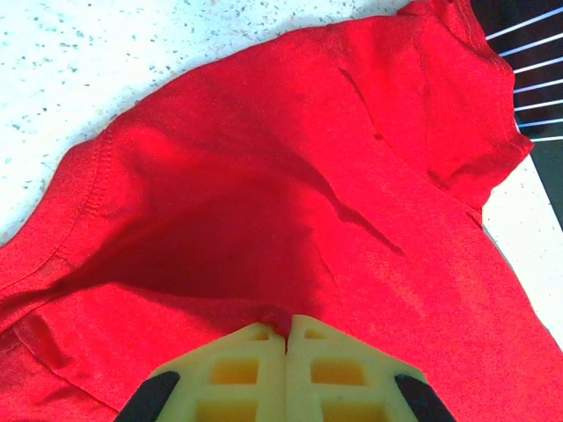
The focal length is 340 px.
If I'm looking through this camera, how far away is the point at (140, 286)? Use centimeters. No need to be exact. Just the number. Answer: 19
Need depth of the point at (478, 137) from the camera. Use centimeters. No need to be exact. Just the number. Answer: 30
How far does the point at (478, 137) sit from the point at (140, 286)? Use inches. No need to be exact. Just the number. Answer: 12
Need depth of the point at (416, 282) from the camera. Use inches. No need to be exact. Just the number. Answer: 11
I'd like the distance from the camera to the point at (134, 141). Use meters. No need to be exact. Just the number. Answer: 0.18
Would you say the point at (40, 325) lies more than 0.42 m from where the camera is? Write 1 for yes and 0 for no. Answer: 0
